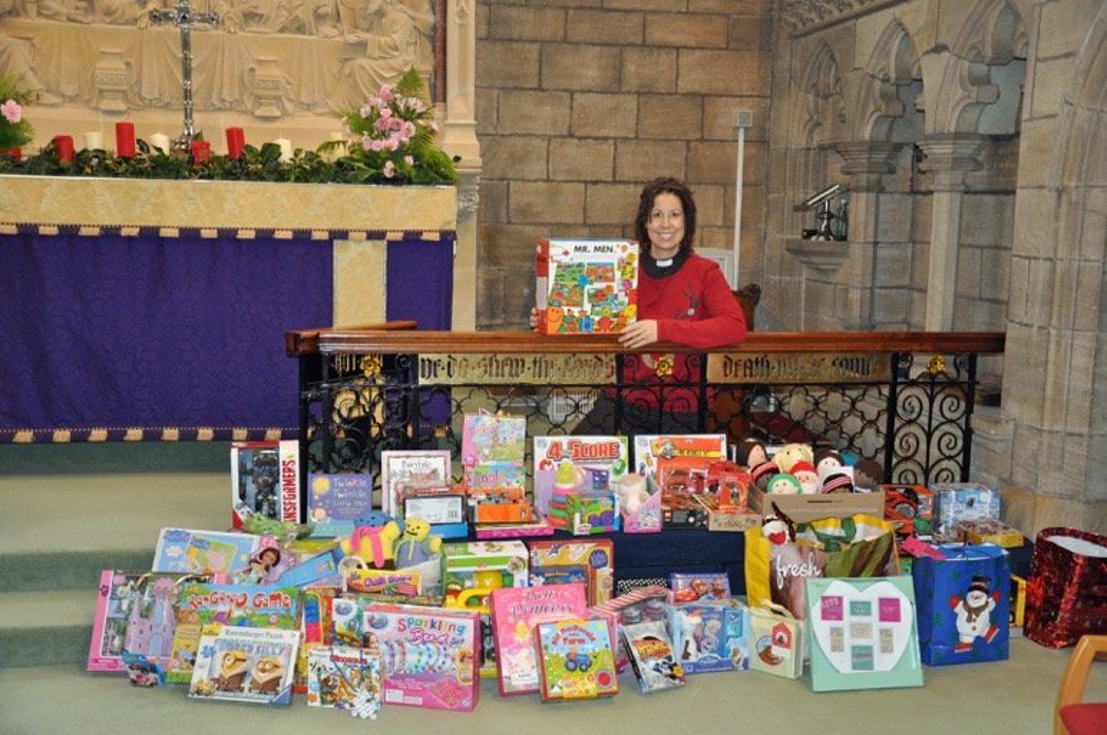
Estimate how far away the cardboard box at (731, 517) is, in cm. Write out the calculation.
Endpoints: (693, 498), (761, 522)
Physical span ≈ 26.6 cm
Apparent span = √((761 − 693)² + (522 − 498)²) = 72 px
Focal length ≈ 1160 px
Distance = focal length × physical span / apparent span = 1160 × 26.6 / 72 = 428.6 cm
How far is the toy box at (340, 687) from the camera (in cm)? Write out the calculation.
Endpoints: (307, 681), (382, 681)
Physical span ≈ 23.6 cm
Apparent span = 382 − 307 = 75 px
Distance = focal length × physical span / apparent span = 1160 × 23.6 / 75 = 365.0 cm
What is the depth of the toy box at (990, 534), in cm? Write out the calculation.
Endpoints: (956, 528), (1024, 538)
Physical span ≈ 26.7 cm
Apparent span = √((1024 − 956)² + (538 − 528)²) = 69 px
Distance = focal length × physical span / apparent span = 1160 × 26.7 / 69 = 448.9 cm
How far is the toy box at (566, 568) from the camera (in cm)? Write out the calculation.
Endpoints: (529, 571), (613, 571)
Physical span ≈ 29.6 cm
Apparent span = 613 − 529 = 84 px
Distance = focal length × physical span / apparent span = 1160 × 29.6 / 84 = 408.8 cm
